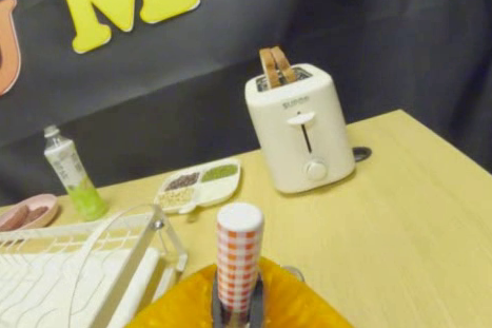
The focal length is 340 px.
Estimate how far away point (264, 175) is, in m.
0.585
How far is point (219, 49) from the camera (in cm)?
74.1
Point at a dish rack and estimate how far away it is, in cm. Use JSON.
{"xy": [31, 291], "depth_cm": 36.0}
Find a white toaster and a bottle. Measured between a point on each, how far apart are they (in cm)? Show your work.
White toaster: pixel (293, 109), depth ≈ 42.4 cm
Bottle: pixel (63, 156), depth ≈ 56.3 cm
Gap in the image plane ≈ 40.0 cm
Depth gap = 56.3 - 42.4 = 13.9 cm
Straight-line distance = sqrt(gap in the image plane^2 + depth gap^2) = sqrt(40.0^2 + 13.9^2) = 42.3 cm
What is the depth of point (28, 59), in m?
0.780
